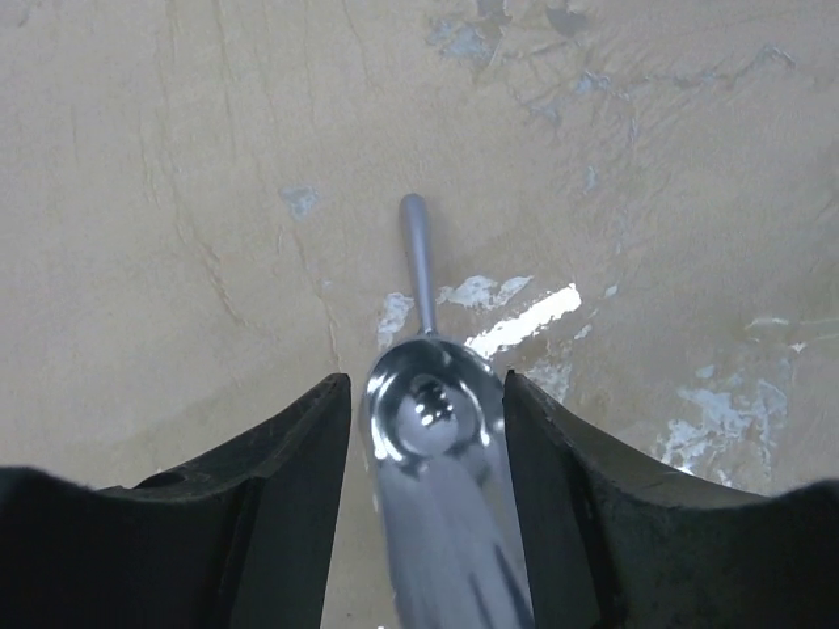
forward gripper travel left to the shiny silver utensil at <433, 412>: 0.026 meters.
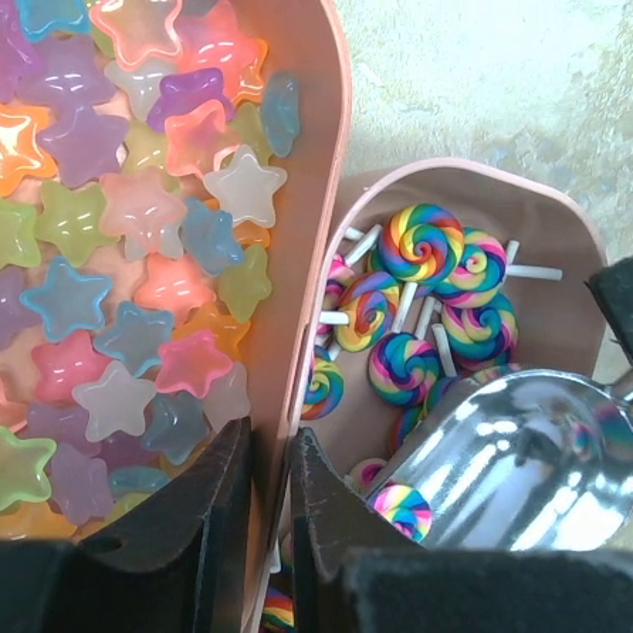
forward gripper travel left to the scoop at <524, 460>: 0.007 meters.
